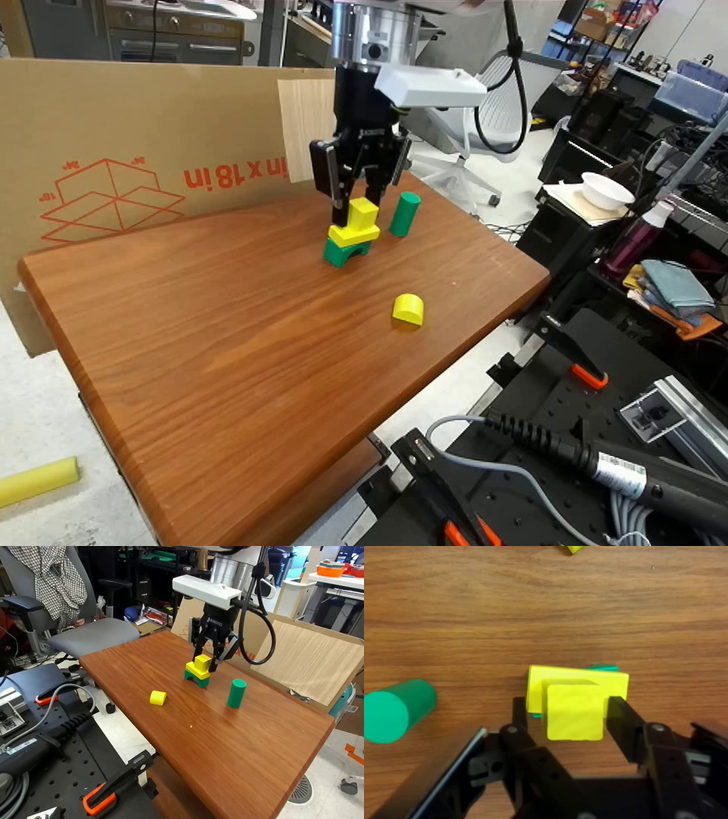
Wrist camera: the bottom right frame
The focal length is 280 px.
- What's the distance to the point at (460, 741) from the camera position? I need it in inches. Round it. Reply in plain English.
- The point at (460, 741) appears at a camera distance of 4 in.
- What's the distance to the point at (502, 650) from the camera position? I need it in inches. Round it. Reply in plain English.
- The point at (502, 650) appears at a camera distance of 8 in.
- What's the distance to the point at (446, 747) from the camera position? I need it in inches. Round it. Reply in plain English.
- The point at (446, 747) appears at a camera distance of 4 in.
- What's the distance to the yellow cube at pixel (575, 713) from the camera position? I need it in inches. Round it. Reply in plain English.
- The yellow cube at pixel (575, 713) appears at a camera distance of 6 in.
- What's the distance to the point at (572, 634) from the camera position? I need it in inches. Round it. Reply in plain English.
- The point at (572, 634) appears at a camera distance of 9 in.
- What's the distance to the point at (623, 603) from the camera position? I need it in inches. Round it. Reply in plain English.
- The point at (623, 603) appears at a camera distance of 9 in.
